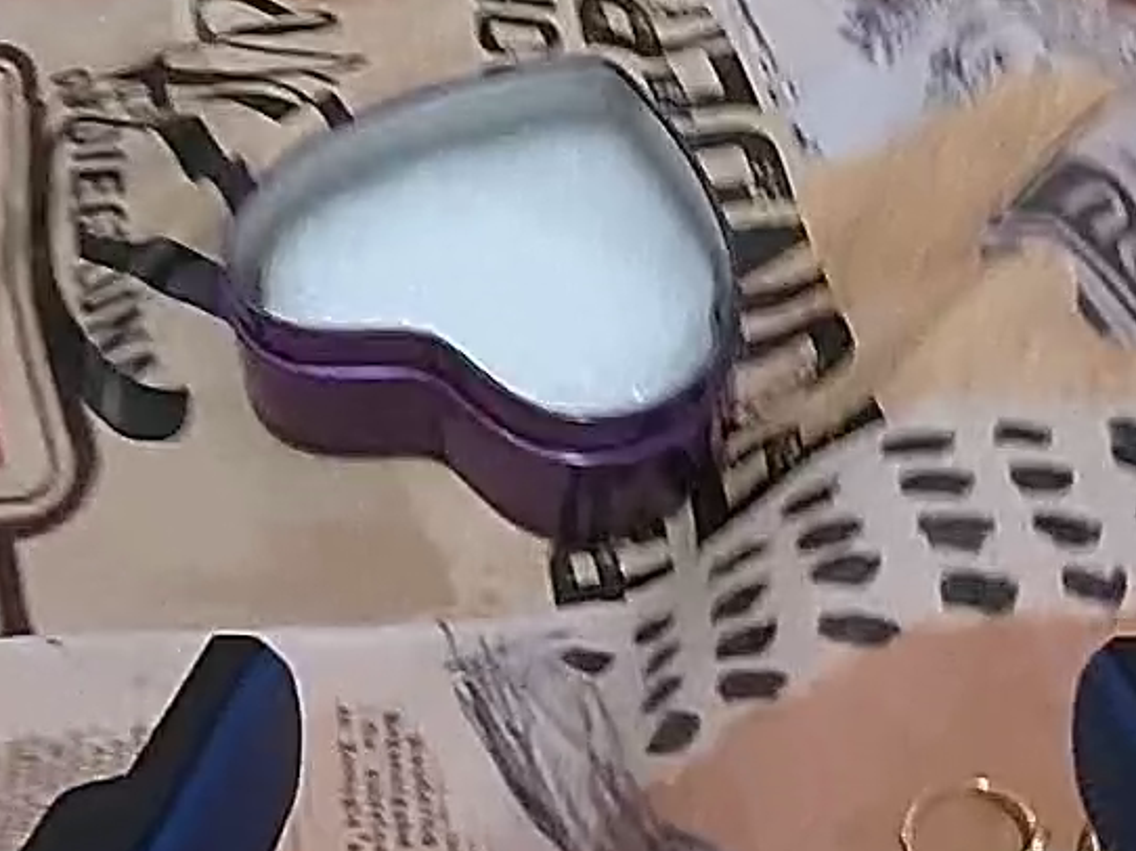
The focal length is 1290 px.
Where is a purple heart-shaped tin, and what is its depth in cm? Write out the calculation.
Position in the image: (487, 302)
Opposite edges: (254, 403), (728, 241)
Span in pixels = √((728 - 254)² + (403 - 241)²) = 501 px
Physical span ≈ 9.8 cm
Depth = focal length × physical span / span in pixels = 1290 × 9.8 / 501 = 25.2 cm
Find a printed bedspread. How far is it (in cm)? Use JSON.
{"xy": [912, 233], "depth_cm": 27.7}
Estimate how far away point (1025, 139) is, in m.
0.285
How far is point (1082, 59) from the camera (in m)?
0.312
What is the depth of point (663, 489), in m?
0.237
